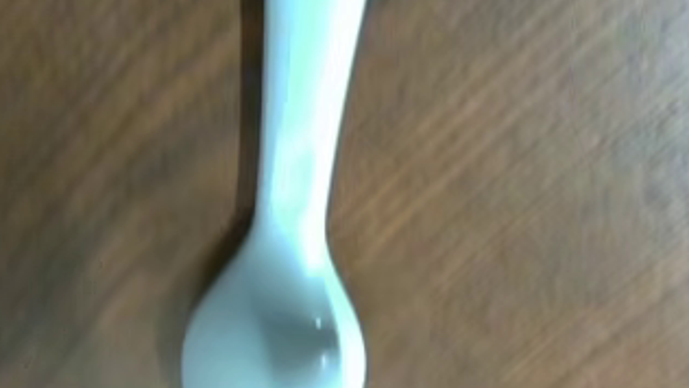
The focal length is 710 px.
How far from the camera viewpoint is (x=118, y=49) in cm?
11.7

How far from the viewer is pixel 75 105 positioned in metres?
0.119

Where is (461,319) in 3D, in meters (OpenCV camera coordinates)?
(0.021, 0.024, 0.134)

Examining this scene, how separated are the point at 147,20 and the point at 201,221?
36mm

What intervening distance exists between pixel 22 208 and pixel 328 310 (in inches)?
2.33

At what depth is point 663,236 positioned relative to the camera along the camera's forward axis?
5.11 inches

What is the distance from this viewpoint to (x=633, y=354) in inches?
5.40

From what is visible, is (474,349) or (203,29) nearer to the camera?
(203,29)

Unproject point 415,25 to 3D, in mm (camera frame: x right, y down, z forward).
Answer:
(11, -27, 117)

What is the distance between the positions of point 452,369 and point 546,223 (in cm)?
3.3

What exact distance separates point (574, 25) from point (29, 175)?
0.097 meters

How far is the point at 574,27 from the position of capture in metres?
0.118

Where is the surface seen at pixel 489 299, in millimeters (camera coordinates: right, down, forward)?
(26, 20, 133)

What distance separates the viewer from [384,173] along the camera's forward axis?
125 mm

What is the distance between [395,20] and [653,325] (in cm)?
7.4

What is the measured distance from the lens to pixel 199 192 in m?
0.125

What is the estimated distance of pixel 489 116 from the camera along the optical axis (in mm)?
122

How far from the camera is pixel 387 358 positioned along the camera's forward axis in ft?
0.449

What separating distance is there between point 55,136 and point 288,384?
6.2 cm
